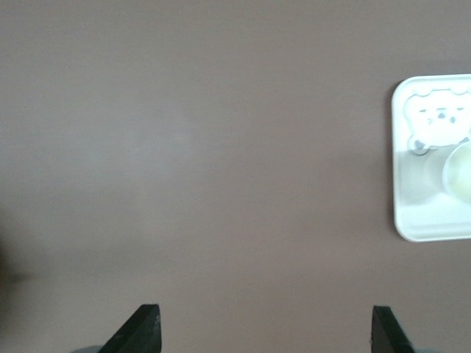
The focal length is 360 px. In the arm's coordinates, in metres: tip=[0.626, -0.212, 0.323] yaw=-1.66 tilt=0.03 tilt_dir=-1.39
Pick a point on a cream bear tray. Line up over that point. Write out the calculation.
Cream bear tray: pixel (443, 113)
Spot straight below the gripper: (275, 215)
Error right in the image ≈ 0.229 m
Error up in the image ≈ 0.135 m
Image right, in the arm's axes = (cos(yaw), sin(yaw)) = (cos(-1.66), sin(-1.66)) = (-0.089, -0.996)
Image up, in the arm's axes = (-sin(yaw), cos(yaw)) = (0.996, -0.089)
Move = error right × image right + error up × image up = 0.229 × (-0.089, -0.996) + 0.135 × (0.996, -0.089) = (0.114, -0.240) m
Goal = tip + move = (0.626, -0.212) + (0.114, -0.240) = (0.740, -0.452) m
Distance to move = √(0.114² + (-0.240)²) = 0.266 m
Lined up already (within 0.02 m)? 0.266 ≥ 0.02, so no
